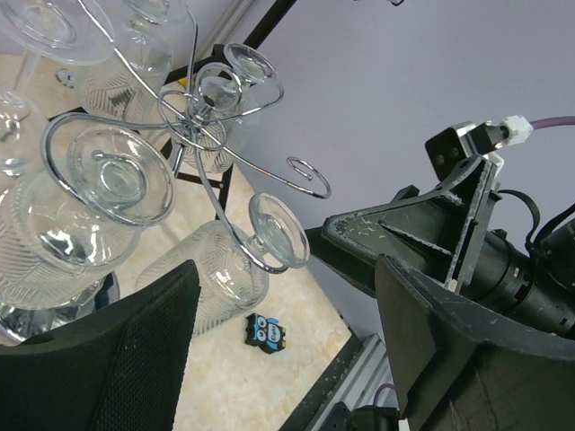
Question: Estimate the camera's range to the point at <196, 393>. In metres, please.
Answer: 0.512

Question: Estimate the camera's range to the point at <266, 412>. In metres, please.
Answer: 0.567

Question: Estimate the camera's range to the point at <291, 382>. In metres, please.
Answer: 0.625

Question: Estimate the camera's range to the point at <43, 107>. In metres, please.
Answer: 0.593

